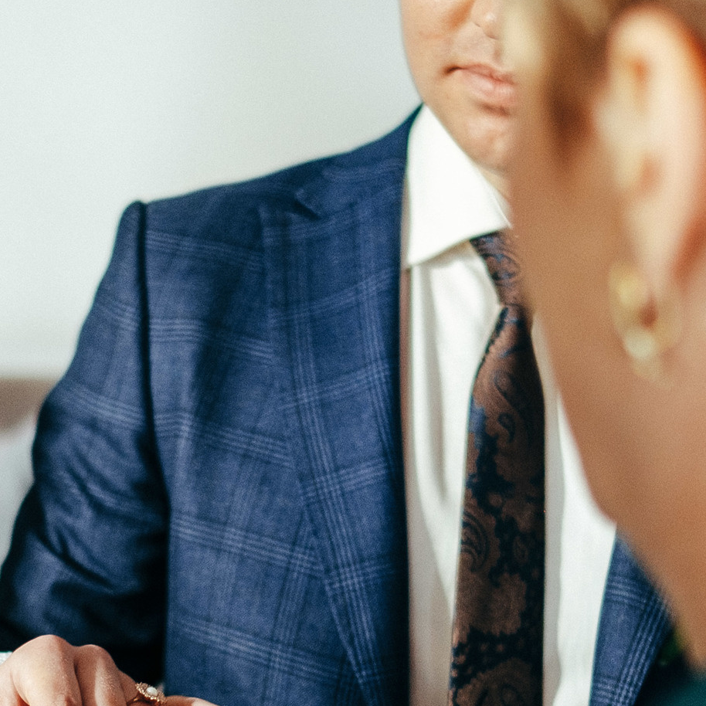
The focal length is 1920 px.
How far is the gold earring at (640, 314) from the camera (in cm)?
43.0
